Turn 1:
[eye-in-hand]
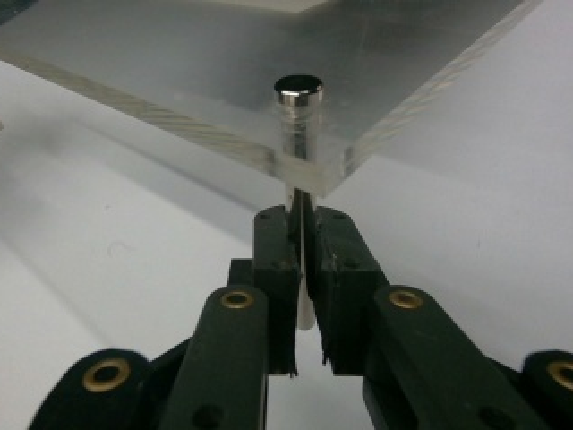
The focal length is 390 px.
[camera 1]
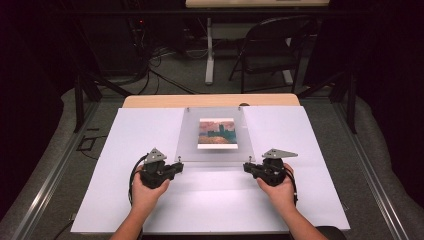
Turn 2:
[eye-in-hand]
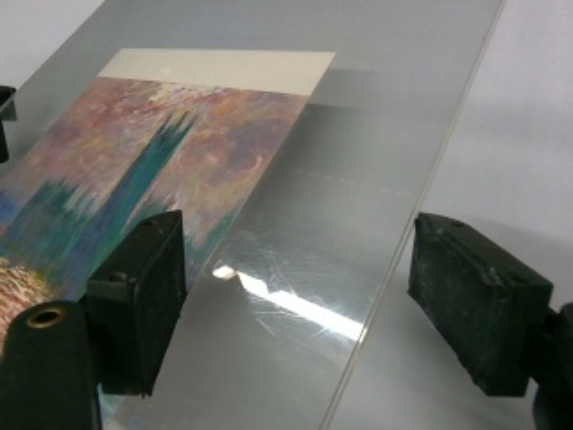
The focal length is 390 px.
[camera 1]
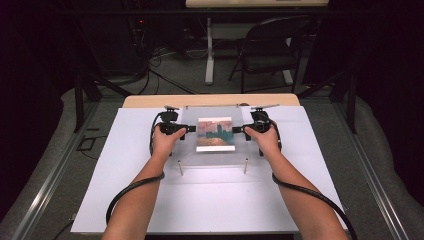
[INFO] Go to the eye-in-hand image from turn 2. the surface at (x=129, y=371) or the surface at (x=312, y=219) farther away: the surface at (x=312, y=219)
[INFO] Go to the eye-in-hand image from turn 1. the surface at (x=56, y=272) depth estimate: 7 inches
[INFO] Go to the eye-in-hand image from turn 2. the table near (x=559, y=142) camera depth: 5 inches
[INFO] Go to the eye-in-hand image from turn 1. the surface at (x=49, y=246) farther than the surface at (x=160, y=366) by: 6 inches
